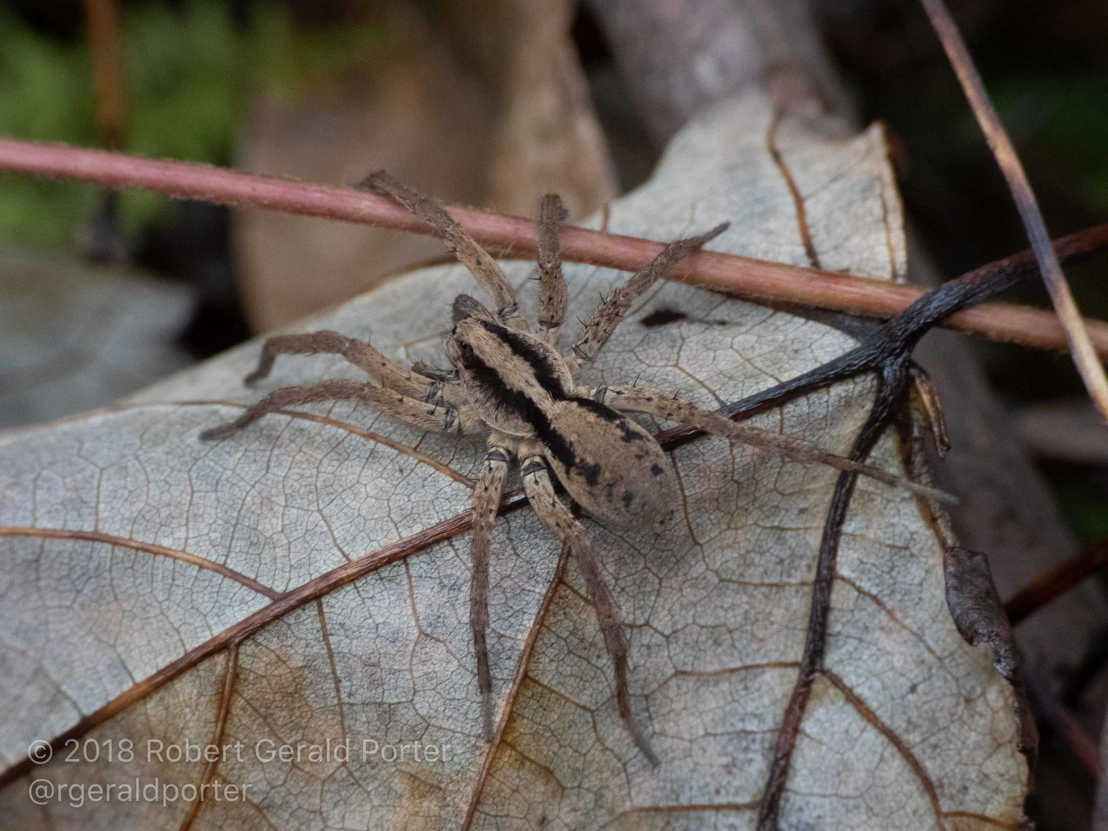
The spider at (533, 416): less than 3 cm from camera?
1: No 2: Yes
1
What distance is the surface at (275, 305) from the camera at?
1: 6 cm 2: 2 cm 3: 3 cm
1
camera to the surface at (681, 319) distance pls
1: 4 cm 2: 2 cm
1
